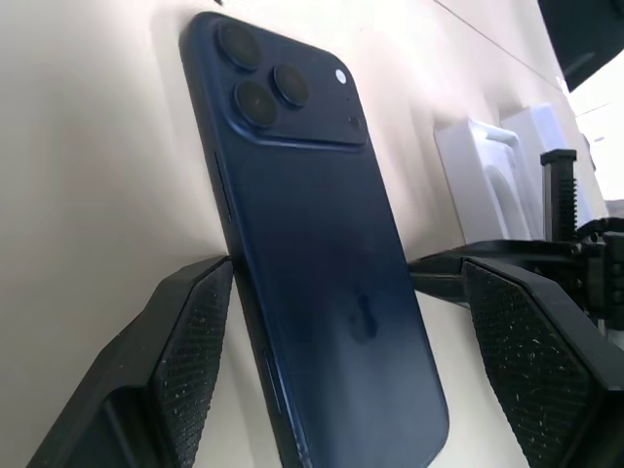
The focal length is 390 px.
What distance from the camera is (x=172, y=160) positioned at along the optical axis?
0.105 m

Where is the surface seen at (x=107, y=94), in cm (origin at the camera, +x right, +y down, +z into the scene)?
(-5.2, -3.6, 9.7)

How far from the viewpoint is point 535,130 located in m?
0.301

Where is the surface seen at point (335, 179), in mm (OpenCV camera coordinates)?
(8, -19, 132)

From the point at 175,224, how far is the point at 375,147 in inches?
4.34

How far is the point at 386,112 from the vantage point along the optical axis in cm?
19.7

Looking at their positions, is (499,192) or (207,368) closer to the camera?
(207,368)

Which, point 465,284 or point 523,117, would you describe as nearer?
point 465,284

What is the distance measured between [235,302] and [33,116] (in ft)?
0.210

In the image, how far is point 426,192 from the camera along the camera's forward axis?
0.676 ft

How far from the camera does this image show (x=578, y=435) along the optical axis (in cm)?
5.9

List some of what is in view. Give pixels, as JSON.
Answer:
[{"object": "phone", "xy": [312, 284]}]

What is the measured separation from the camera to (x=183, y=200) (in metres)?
0.103

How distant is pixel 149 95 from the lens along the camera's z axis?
0.106 metres

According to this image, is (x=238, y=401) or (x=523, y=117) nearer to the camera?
(x=238, y=401)

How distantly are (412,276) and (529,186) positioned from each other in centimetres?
17.4

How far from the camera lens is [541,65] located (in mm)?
530

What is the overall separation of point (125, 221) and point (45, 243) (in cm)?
1.7
